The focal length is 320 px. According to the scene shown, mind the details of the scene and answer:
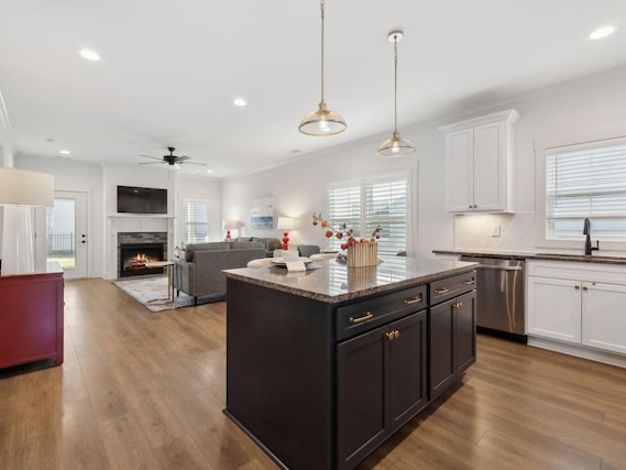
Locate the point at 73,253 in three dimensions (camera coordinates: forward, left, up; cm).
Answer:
(733, 566, -44)

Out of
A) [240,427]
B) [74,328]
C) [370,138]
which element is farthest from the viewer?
[370,138]

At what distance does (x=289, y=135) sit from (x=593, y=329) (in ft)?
15.4

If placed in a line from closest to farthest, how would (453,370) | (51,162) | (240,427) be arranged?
(240,427), (453,370), (51,162)

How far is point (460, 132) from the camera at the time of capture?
4.08m

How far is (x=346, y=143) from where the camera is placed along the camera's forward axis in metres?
5.96

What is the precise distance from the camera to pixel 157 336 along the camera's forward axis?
3.62 meters

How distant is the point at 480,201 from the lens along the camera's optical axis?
3.95 meters

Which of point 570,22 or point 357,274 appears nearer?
point 357,274

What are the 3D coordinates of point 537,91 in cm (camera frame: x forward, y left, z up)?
(376, -259, 165)

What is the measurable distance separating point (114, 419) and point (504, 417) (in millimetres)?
2571

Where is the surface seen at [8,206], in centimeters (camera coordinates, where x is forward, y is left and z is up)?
(268, 265, 25)

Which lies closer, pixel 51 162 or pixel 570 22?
pixel 570 22

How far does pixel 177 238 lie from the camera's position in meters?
8.96

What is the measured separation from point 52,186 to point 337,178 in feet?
14.6

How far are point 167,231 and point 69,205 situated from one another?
2.22 meters

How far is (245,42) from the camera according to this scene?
275 centimetres

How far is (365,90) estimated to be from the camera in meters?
3.73

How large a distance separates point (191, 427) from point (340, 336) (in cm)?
127

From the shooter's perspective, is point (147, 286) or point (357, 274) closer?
point (357, 274)

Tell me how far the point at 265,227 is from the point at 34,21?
5.85m

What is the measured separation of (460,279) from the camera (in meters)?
2.48

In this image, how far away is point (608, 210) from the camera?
3360 mm
